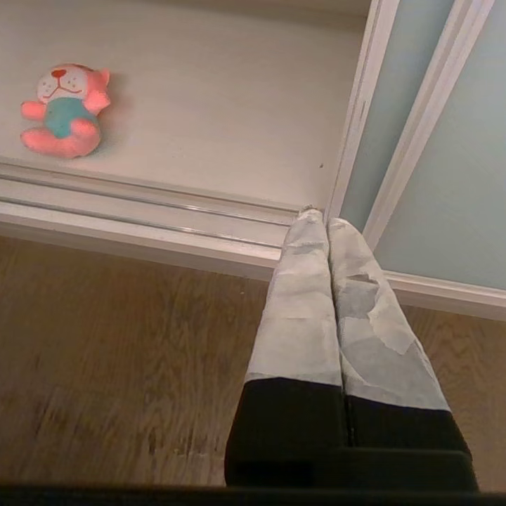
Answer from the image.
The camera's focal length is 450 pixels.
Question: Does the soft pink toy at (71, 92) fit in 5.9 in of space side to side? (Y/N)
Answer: Y.

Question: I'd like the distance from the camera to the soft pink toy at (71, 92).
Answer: 70.1 cm or so.

